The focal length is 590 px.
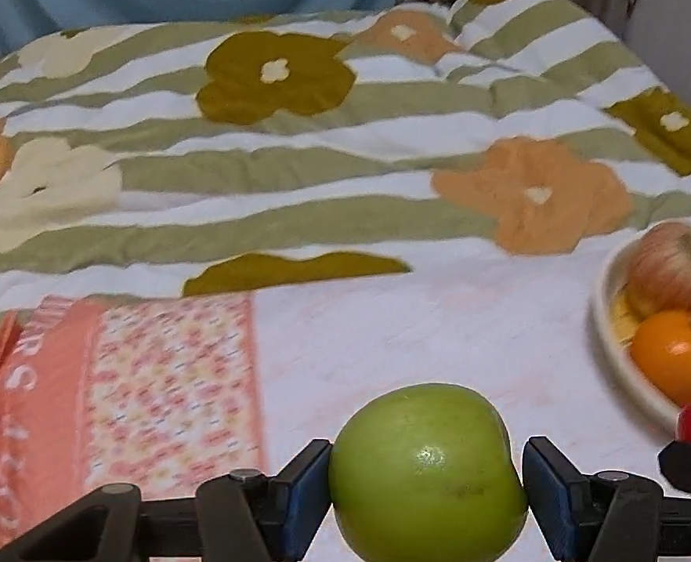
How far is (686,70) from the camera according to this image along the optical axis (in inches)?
46.23

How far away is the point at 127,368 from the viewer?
1.152 ft

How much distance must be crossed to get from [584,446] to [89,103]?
0.942 m

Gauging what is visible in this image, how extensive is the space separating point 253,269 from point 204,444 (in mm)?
381

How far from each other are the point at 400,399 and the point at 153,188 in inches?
27.25

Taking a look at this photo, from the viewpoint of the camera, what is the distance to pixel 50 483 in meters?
0.292

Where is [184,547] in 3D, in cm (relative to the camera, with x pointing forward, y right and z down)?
(10.1, -3.2, 5.0)

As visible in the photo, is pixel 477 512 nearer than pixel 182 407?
Yes

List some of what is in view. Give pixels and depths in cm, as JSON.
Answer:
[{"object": "red-yellow apple", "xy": [673, 266], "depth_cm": 32.6}, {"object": "pink floral cloth", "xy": [363, 340], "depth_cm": 36.6}, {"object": "green apple", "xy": [428, 481], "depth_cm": 12.4}, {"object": "white plate", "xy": [600, 318], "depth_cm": 33.4}, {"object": "striped flowered quilt", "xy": [285, 152], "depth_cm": 81.3}]

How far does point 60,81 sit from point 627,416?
3.628 feet

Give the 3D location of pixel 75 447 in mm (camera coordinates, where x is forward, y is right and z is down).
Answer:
(311, -163, 94)

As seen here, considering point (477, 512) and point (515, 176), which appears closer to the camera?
point (477, 512)

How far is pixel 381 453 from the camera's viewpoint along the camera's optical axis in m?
0.130

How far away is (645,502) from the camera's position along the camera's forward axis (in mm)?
86

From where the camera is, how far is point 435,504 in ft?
0.400

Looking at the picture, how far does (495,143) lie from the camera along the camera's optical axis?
2.735 ft

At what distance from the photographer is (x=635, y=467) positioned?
0.968 feet

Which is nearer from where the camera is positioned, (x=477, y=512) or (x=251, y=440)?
(x=477, y=512)
